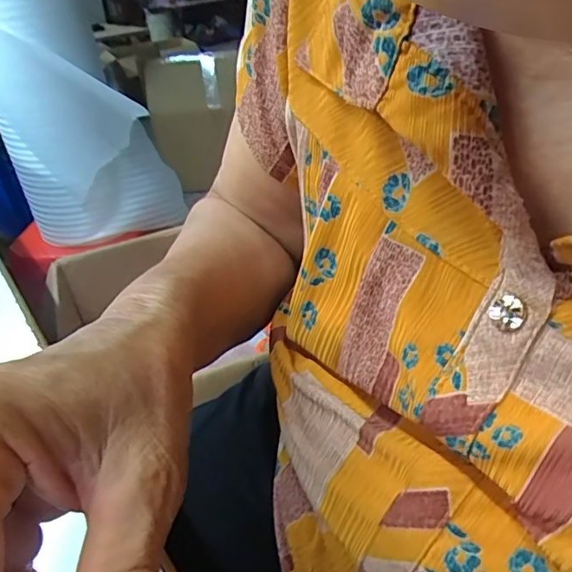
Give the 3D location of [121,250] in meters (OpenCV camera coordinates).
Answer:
(-0.281, -0.059, 0.882)

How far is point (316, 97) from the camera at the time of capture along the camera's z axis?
0.247 metres

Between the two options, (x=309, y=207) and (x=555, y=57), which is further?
(x=309, y=207)

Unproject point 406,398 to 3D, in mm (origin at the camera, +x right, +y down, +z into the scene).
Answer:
(50, 47, 216)

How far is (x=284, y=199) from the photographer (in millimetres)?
340

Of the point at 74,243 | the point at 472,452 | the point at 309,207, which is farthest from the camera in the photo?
the point at 74,243

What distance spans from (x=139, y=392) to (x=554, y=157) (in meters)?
0.148

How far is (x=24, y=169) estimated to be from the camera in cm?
97.3

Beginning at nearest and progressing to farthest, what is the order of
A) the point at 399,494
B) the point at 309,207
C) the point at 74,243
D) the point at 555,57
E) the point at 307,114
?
1. the point at 555,57
2. the point at 399,494
3. the point at 307,114
4. the point at 309,207
5. the point at 74,243

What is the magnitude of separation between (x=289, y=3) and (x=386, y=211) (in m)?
0.112

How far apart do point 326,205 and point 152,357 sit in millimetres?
120

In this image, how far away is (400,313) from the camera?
216mm

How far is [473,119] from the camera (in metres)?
0.164

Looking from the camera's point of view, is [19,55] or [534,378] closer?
[534,378]

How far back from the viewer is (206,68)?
2428mm

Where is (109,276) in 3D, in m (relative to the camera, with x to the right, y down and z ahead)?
(-0.293, -0.015, 0.852)

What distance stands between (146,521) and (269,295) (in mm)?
221

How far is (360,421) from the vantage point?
0.247 meters

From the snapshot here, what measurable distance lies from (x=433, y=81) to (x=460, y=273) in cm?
7.1

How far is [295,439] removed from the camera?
0.926 feet

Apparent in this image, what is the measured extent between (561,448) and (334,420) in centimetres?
11.9

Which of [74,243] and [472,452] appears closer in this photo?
[472,452]

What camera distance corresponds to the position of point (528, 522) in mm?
188
